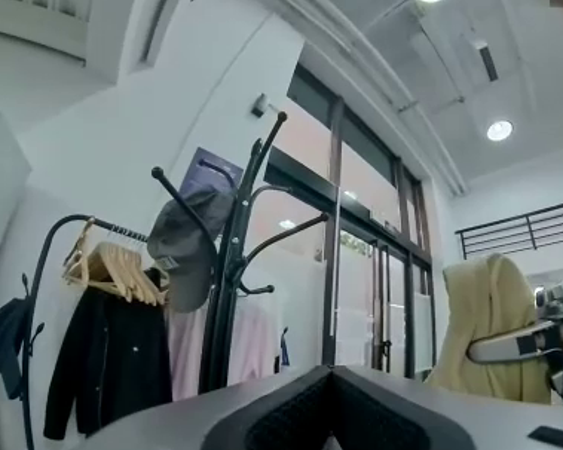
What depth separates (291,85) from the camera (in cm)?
258.7

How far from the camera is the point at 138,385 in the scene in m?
0.536

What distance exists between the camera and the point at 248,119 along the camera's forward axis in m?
1.539

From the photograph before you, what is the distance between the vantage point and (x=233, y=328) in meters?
0.883

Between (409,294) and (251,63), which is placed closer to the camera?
(251,63)

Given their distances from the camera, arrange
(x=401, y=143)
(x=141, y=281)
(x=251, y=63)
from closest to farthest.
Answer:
1. (x=141, y=281)
2. (x=251, y=63)
3. (x=401, y=143)

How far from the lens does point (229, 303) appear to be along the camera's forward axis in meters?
0.425

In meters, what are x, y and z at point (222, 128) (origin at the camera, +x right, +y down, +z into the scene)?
(-0.381, -0.608, 1.400)

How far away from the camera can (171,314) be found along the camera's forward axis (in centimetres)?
86.9

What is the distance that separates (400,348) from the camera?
7.257ft

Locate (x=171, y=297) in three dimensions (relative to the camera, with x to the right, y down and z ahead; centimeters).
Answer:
(-24.1, 14.9, 45.7)

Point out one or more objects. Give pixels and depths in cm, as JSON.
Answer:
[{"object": "coat rack", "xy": [235, 281], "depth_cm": 44.2}, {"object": "garment", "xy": [492, 331], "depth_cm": 15.7}]

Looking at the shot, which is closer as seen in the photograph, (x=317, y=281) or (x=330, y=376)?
(x=330, y=376)

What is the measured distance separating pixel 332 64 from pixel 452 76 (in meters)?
2.174

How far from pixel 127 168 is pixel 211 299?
97.0 centimetres

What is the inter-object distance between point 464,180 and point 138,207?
19.520 feet

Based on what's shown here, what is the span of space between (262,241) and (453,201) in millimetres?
4914

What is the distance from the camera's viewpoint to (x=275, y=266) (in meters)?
1.724
